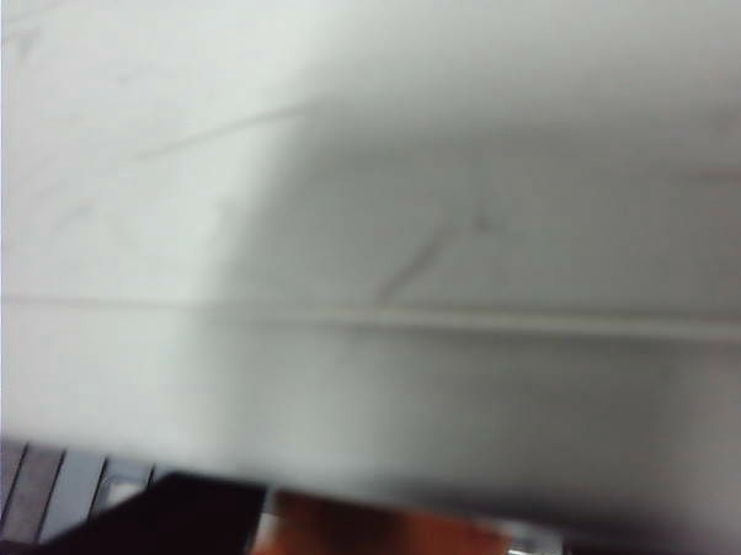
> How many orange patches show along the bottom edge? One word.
One
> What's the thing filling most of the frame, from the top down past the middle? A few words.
a scuffed white or grey panel-like surface
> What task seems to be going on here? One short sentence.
The task isn't clear, since a blurry close-up surface blocks most of the view.
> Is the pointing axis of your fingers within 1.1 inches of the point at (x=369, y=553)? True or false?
False.
